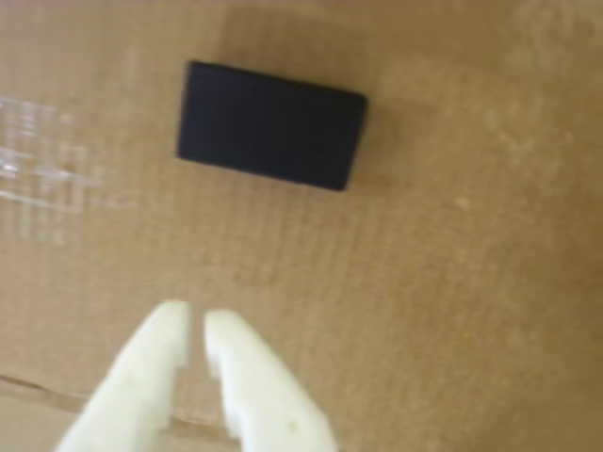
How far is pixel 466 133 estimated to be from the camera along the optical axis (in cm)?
17.1

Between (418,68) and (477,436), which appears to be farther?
(477,436)

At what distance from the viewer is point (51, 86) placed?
0.573 feet

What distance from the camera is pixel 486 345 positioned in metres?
0.187

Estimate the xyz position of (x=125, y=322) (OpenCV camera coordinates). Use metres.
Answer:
(-0.042, 0.025, 0.189)

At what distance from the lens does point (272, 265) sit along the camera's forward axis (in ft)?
0.597

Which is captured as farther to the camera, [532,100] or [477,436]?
[477,436]

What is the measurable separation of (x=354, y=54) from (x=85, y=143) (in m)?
0.061

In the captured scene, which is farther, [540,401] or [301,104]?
[540,401]

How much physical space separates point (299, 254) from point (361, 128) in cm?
3.7

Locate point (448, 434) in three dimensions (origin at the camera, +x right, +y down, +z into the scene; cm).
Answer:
(3.5, 5.3, 19.6)

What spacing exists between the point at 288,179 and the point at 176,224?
1.33 inches

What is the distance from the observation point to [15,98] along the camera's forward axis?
0.176 m

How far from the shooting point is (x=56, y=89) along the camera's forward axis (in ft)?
0.573

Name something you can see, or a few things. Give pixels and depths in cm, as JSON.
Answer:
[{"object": "block", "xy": [271, 125], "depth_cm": 15.7}]

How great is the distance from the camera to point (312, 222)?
178mm

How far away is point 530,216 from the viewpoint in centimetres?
17.6

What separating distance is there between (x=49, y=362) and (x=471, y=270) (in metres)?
0.101
